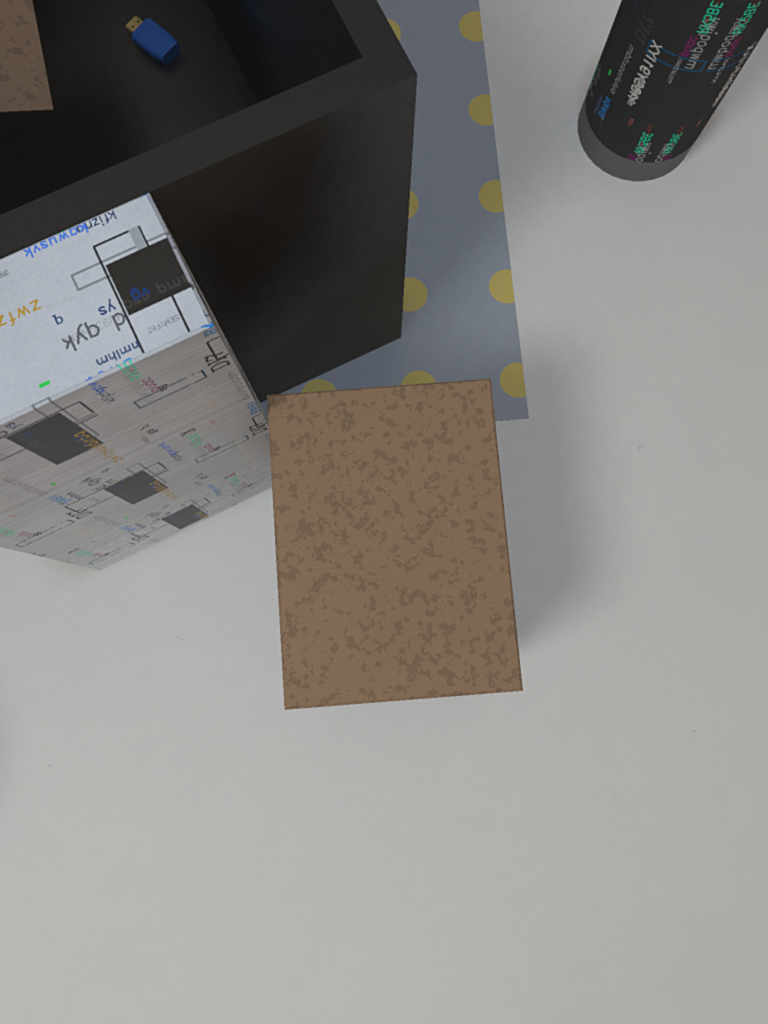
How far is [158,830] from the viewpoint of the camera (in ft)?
1.063

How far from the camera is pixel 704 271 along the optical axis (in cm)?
36.3

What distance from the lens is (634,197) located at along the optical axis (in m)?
0.369

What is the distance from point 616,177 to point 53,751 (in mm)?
364

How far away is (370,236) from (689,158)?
20.7 cm

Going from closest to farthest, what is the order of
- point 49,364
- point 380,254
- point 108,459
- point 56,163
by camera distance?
point 49,364
point 108,459
point 380,254
point 56,163

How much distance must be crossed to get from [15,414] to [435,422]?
126 millimetres

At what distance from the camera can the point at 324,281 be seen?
27.0 centimetres

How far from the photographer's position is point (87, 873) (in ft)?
1.054

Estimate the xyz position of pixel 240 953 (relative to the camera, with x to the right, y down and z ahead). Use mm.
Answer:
(-58, 180, 317)

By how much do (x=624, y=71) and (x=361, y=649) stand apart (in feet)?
0.841

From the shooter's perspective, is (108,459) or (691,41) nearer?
(108,459)

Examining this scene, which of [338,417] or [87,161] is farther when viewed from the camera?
[87,161]

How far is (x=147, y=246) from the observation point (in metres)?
0.181

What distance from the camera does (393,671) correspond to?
0.786ft

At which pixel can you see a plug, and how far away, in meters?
(153,40), 0.370 meters

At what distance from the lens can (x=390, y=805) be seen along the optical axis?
0.326m

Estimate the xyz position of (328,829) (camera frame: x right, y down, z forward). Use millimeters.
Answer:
(-23, 132, 324)
